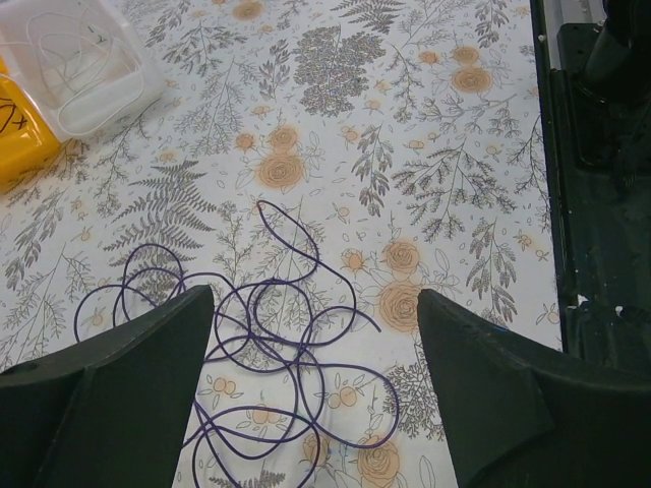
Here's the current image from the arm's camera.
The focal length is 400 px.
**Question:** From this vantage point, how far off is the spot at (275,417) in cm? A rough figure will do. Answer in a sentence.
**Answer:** The spot at (275,417) has a depth from the camera of 27 centimetres.

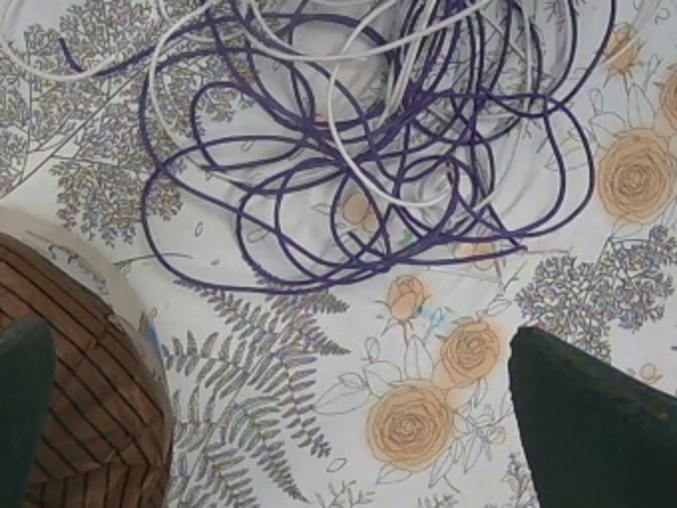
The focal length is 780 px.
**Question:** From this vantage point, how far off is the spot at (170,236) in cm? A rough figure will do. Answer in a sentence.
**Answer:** The spot at (170,236) has a depth from the camera of 30 centimetres.

